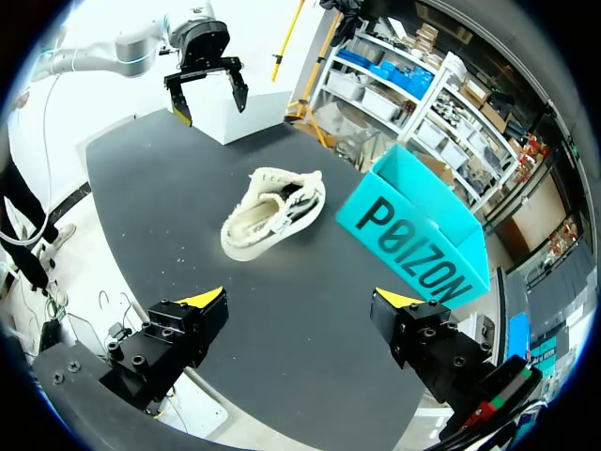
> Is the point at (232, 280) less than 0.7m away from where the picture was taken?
yes
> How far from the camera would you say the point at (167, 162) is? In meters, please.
0.40m, roughly.
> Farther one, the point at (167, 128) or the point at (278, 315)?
The point at (167, 128) is farther.
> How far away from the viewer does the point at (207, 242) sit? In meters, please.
Depth: 0.33m.
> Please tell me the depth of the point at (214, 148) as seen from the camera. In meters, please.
Looks like 0.48m.
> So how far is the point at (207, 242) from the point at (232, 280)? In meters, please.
They're about 0.08m apart.
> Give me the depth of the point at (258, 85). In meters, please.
That's 0.56m.
